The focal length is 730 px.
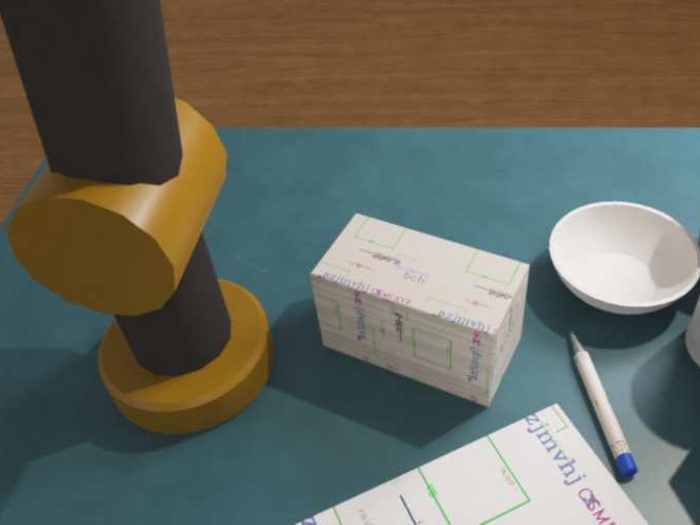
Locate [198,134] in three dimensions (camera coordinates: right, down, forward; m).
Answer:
(-0.087, -0.073, 0.428)

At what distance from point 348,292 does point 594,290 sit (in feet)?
0.66

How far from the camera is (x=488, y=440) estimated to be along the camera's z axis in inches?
18.73

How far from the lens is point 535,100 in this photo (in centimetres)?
203.1

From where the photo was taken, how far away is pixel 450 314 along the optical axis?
452 millimetres

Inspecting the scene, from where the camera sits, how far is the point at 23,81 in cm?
34.5

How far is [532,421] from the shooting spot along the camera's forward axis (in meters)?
0.48

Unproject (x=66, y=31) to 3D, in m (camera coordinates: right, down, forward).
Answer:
(-0.118, -0.096, 0.313)

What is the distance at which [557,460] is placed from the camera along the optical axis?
46.1 centimetres

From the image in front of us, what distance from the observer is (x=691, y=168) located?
644 millimetres

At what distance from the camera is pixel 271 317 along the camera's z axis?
1.862 feet

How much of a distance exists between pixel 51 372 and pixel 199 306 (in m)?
0.16

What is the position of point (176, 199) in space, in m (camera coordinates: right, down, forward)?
(-0.092, -0.034, 0.396)

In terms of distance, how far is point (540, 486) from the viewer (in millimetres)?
450

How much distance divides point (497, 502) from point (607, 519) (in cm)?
6.6
